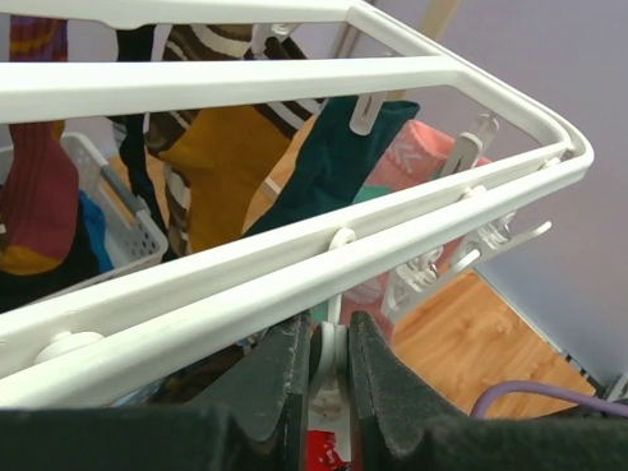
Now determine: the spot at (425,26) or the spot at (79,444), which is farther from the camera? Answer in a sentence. It would be the spot at (425,26).
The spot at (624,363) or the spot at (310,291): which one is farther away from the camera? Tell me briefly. Probably the spot at (624,363).
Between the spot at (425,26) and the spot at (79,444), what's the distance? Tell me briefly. Roughly 0.599 m in a straight line.
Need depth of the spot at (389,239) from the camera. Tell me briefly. About 0.143 m from the camera.
